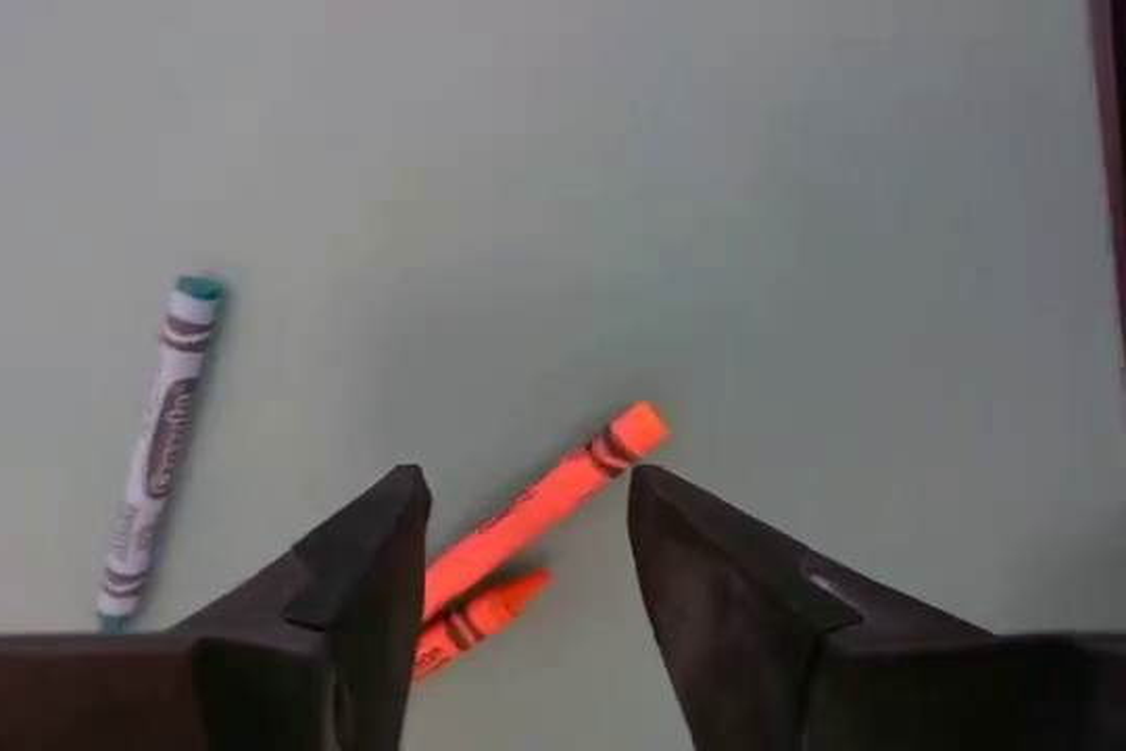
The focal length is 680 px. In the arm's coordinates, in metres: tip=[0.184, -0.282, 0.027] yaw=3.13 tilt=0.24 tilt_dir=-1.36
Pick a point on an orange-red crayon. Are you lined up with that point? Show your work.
Orange-red crayon: pixel (614, 449)
Where the gripper would land: (522, 458)
Error right in the picture ≈ 0.017 m
Error up in the picture ≈ 0.004 m
Picture right, in the arm's axes = (cos(yaw), sin(yaw)) = (cos(3.13), sin(3.13)) = (-1.000, 0.012)
Picture up, in the arm's axes = (-sin(yaw), cos(yaw)) = (-0.012, -1.000)
Move = error right × picture right + error up × picture up = 0.017 × (-1.000, 0.012) + 0.004 × (-0.012, -1.000) = (-0.017, -0.004) m
Goal = tip + move = (0.184, -0.282) + (-0.017, -0.004) = (0.167, -0.286) m
Distance to move = √((-0.017)² + (-0.004)²) = 0.017 m
Lined up (within 0.02 m)? 0.017 < 0.02, so yes
